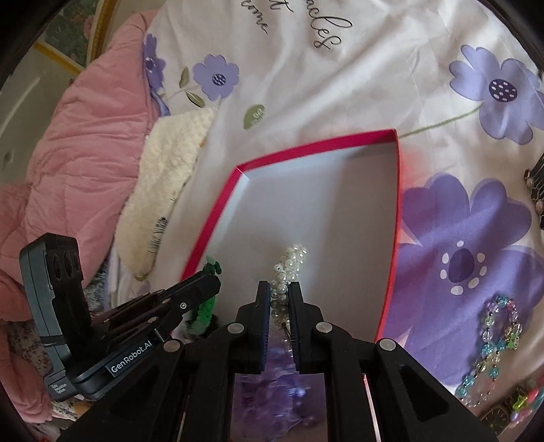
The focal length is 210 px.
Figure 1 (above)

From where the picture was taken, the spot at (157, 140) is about 500 millimetres away.
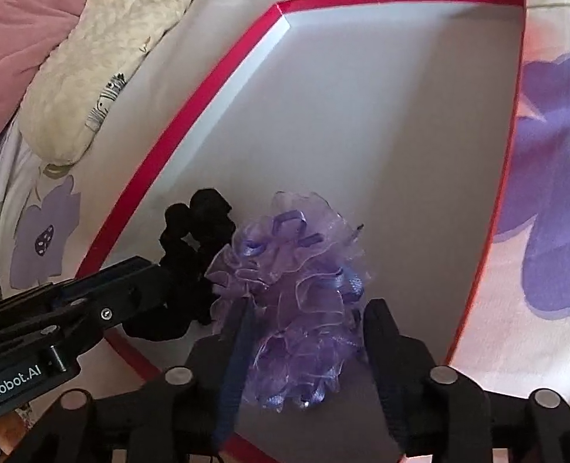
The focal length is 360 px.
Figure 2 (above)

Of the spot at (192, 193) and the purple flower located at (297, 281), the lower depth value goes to the purple flower located at (297, 281).
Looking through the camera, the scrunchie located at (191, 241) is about 195 millimetres away.
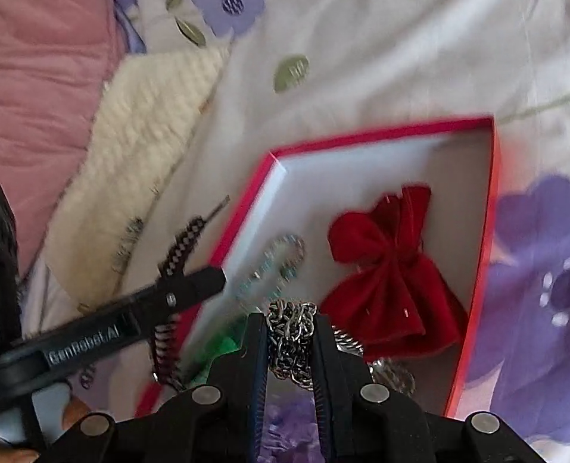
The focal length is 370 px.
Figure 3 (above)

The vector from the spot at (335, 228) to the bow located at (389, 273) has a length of 60 millimetres.
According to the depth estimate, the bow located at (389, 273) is 196 millimetres from the camera.
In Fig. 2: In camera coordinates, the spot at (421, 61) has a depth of 198 millimetres.
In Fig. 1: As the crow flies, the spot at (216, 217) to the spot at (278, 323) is 177 millimetres.
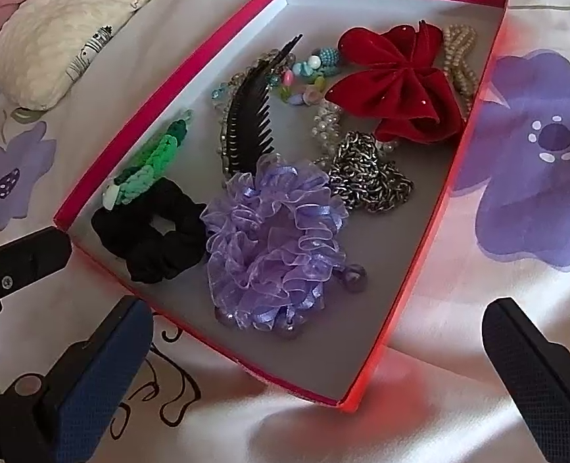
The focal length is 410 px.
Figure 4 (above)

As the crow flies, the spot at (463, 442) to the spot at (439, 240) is 96 millimetres.
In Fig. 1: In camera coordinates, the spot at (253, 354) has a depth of 69 millimetres.
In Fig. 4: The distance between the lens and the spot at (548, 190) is 176 millimetres.
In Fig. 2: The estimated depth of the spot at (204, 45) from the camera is 336 millimetres.
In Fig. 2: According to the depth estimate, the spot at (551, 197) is 131 millimetres from the camera.
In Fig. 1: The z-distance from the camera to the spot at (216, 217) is 259 millimetres.
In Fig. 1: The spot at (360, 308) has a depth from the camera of 125 millimetres.
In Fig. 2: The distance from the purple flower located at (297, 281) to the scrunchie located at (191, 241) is 91 millimetres.
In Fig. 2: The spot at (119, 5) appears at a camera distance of 447 millimetres.
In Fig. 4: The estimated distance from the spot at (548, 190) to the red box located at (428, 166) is 66 millimetres.
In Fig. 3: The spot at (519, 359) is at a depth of 150 millimetres.
